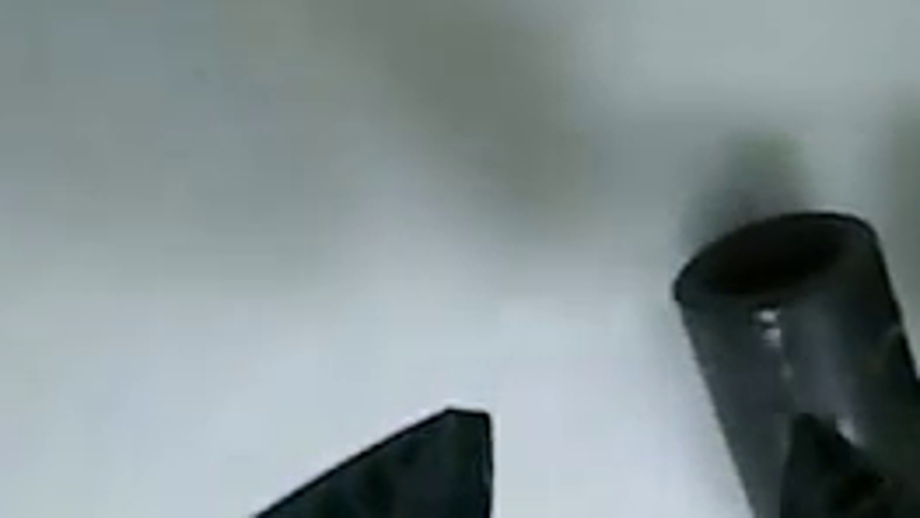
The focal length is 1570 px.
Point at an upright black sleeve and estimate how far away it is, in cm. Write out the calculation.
Position in the image: (785, 299)
Edge pixels: (715, 405), (903, 338)
Apparent size = sqrt((903 - 715)^2 + (405 - 338)^2) = 200 px
True size ≈ 1.7 cm
Depth = focal length * true size / apparent size = 1570 * 1.7 / 200 = 13.3 cm
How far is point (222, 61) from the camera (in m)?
0.129
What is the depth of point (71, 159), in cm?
12.9
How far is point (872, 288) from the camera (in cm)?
13.5
